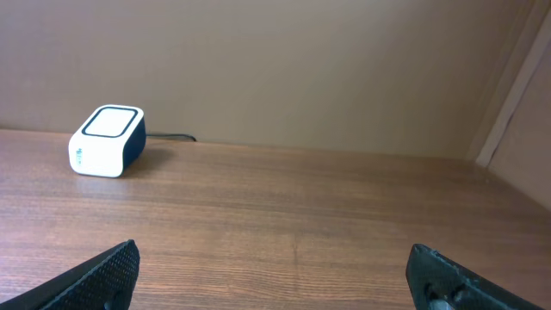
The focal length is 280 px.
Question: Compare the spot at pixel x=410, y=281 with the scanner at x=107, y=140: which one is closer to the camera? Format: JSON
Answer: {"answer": "spot at pixel x=410, y=281"}

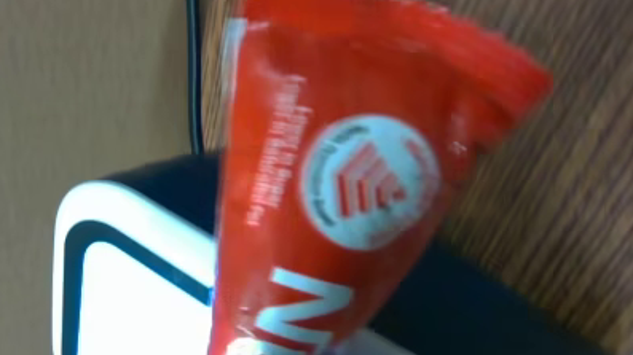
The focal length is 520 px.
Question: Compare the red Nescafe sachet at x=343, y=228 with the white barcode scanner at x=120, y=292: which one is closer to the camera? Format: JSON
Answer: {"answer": "red Nescafe sachet"}

